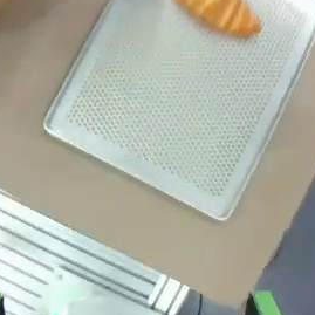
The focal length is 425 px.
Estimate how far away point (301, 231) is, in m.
1.528
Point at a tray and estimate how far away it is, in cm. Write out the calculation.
Location: (147, 115)
Edge pixels: (101, 15), (283, 109)
Span in pixels = sqrt((283 - 101)^2 + (109 - 15)^2) = 205 px
Physical span ≈ 31.0 cm
Distance from the camera = focal length * physical span / span in pixels = 425 * 31.0 / 205 = 64.3 cm
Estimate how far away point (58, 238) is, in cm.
76.7
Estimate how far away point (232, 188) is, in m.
0.618
